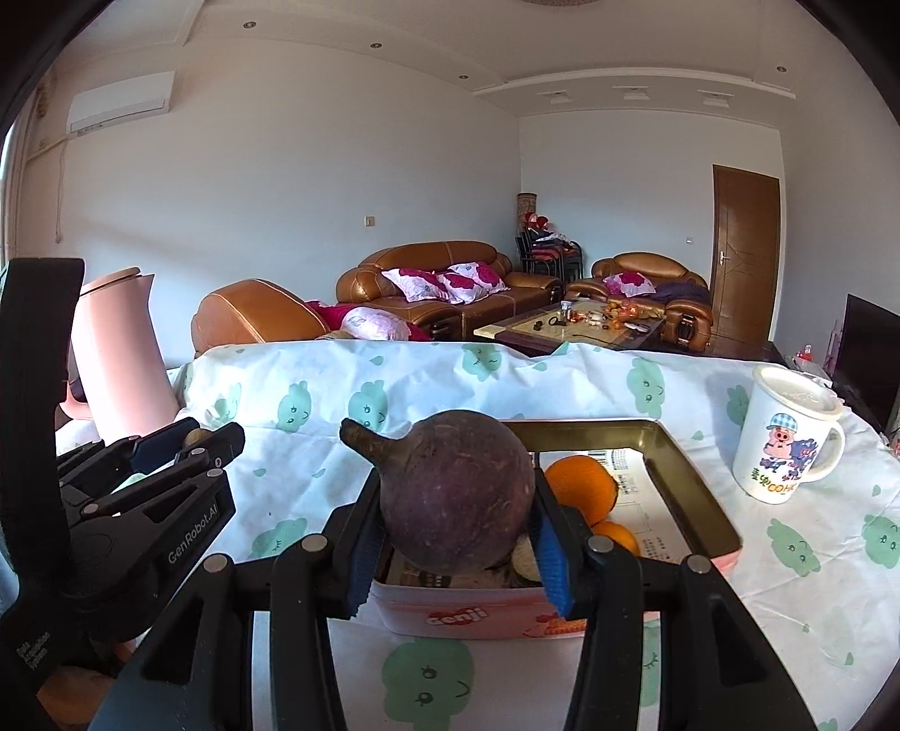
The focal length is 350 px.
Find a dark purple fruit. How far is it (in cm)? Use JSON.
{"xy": [457, 481], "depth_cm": 8.2}
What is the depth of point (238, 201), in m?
1.794
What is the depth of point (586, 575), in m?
0.065
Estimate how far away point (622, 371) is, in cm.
32.1
